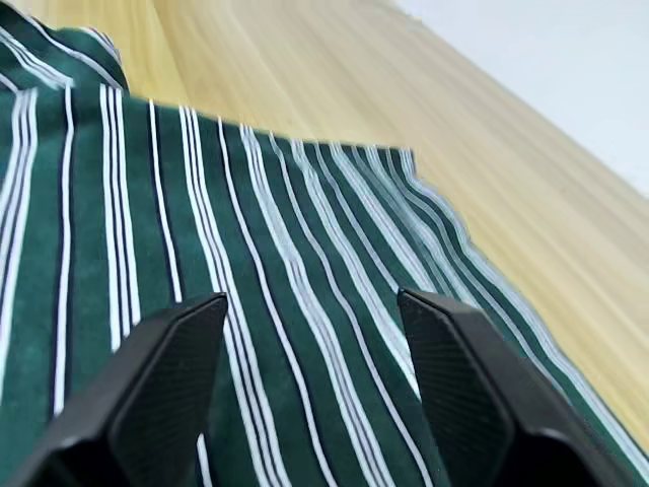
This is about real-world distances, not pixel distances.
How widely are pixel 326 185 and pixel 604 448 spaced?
17.8 cm

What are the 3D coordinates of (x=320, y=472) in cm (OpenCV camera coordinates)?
(-0.1, 7.1, 10.4)

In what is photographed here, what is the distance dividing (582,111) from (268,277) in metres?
0.536

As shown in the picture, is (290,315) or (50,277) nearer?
(50,277)

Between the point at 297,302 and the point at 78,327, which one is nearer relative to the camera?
the point at 78,327

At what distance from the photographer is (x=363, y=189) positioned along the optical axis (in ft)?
0.698

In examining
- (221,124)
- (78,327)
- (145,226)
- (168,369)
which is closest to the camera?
(168,369)

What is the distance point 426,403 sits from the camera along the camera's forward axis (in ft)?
0.271

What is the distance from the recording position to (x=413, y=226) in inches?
8.17

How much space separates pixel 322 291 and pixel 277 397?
0.054m

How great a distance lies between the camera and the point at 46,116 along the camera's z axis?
0.448 ft

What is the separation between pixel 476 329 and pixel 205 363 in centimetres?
6.8

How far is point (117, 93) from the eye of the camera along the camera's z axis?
159 millimetres

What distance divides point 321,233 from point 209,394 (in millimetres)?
108

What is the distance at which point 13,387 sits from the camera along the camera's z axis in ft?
0.272

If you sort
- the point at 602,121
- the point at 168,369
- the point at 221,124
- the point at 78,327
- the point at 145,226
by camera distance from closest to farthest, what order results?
the point at 168,369
the point at 78,327
the point at 145,226
the point at 221,124
the point at 602,121

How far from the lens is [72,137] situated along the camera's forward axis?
0.450ft

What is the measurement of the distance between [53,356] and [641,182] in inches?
24.15

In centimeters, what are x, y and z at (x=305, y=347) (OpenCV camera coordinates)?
(-0.8, 3.6, 12.8)

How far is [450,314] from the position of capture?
7.0 cm

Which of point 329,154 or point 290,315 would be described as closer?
point 290,315

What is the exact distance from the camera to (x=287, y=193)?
184 millimetres

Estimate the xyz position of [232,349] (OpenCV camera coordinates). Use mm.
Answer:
(-35, 34, 118)
